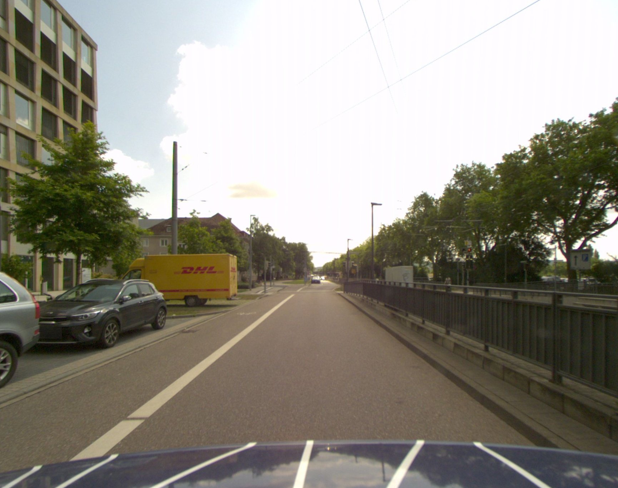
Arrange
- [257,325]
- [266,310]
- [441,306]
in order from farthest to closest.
1. [266,310]
2. [257,325]
3. [441,306]

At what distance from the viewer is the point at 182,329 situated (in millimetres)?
10523

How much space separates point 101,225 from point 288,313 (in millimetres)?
8338

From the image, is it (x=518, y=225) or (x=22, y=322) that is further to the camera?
(x=518, y=225)

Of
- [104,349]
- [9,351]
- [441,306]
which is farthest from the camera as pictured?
[104,349]

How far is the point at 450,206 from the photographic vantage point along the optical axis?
48.0 m

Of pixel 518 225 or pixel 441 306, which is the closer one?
pixel 441 306

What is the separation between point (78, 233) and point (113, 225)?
1.29m

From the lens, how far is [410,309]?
8586 millimetres

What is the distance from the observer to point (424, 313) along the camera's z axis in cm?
752

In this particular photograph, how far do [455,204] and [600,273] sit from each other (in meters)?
19.4

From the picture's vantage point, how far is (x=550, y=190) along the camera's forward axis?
28964mm

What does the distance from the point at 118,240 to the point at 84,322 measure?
22.5 feet

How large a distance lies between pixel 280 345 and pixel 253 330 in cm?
273

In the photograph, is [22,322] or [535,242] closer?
[22,322]

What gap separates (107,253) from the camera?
12980 millimetres

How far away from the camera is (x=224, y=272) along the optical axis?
17.1 meters

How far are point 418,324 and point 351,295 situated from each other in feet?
50.9

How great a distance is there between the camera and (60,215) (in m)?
11.9

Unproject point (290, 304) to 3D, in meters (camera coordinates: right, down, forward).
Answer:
(-1.07, 3.64, 18.98)

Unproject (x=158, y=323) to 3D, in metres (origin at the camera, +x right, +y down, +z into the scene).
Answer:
(-4.54, 2.43, 9.69)

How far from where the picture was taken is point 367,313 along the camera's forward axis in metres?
13.1

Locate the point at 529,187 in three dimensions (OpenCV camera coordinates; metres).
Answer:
(20.66, -5.14, 31.10)
